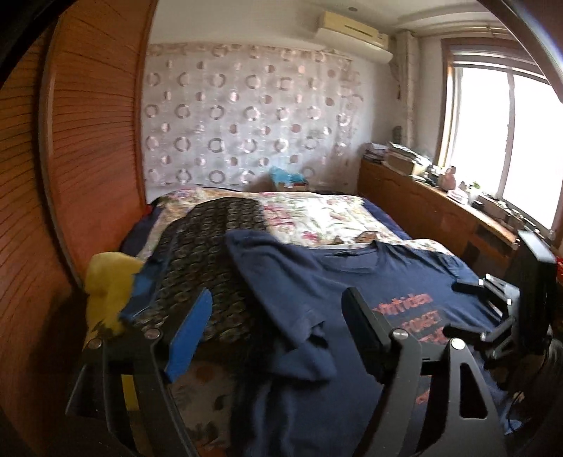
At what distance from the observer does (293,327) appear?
0.22 m

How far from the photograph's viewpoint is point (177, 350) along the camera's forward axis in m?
0.07

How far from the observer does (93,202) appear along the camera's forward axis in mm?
539

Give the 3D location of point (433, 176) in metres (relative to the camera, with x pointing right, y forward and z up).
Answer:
(1.448, 1.564, 0.561)

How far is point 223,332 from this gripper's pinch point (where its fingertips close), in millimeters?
103

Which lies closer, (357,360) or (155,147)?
(357,360)

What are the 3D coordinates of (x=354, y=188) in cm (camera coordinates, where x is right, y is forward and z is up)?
(87.8, 230.2, 55.0)

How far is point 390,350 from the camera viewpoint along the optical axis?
0.210 ft

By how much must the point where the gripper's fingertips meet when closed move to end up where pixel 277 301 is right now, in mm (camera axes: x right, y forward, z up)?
(2, 113, -39)

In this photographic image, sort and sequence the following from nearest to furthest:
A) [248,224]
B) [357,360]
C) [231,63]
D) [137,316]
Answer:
1. [137,316]
2. [357,360]
3. [248,224]
4. [231,63]

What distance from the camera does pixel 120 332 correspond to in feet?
0.91

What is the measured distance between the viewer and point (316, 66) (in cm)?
156.2

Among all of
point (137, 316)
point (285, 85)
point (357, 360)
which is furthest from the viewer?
point (285, 85)

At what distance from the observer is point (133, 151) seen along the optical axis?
0.82 metres

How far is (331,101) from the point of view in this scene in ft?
5.83

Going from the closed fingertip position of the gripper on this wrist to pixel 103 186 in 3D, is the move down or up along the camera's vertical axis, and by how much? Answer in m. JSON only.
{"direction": "up", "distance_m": 0.221}

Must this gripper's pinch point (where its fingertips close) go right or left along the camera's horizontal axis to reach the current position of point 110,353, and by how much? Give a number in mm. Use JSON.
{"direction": "left", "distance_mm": 63}

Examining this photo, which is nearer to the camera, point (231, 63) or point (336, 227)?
point (336, 227)

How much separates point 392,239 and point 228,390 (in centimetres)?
110.2

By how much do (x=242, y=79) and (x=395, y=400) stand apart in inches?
82.06

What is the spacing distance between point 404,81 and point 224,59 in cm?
177.3

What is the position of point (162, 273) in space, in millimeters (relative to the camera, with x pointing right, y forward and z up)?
(-156, 265, -50)

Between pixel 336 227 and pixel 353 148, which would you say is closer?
pixel 336 227

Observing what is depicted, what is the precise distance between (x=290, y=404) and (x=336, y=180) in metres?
2.27

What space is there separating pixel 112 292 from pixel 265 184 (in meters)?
1.87

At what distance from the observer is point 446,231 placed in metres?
1.25

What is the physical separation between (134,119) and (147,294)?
982mm
